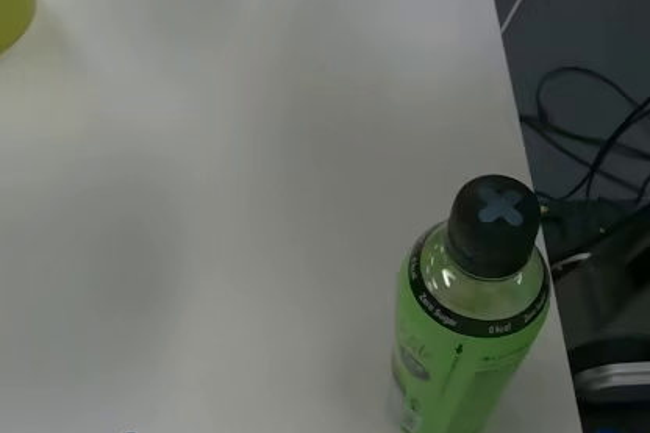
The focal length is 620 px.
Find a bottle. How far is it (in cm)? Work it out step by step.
Location: (469, 335)
Endpoints: (395, 307), (545, 316)
Size in the image = √((545 - 395)² + (316 - 307)²) = 150 px
True size ≈ 6.0 cm
Depth = focal length × true size / size in the image = 620 × 6.0 / 150 = 24.8 cm
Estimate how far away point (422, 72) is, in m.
0.534
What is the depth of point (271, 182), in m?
0.474
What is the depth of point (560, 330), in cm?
41.3
